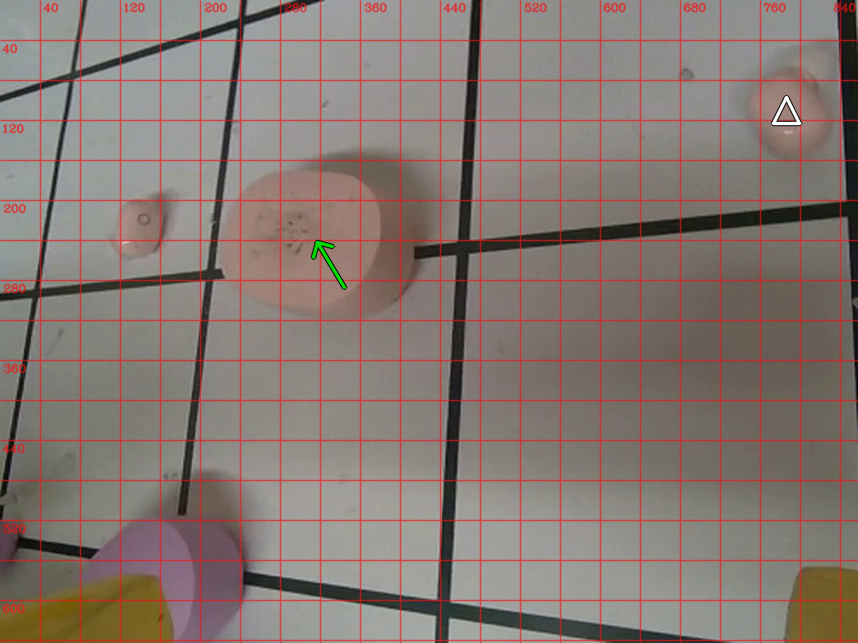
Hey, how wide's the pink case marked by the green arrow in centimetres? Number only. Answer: 4.1
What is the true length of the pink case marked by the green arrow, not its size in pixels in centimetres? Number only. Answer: 5.9
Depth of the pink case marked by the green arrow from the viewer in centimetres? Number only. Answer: 18.5
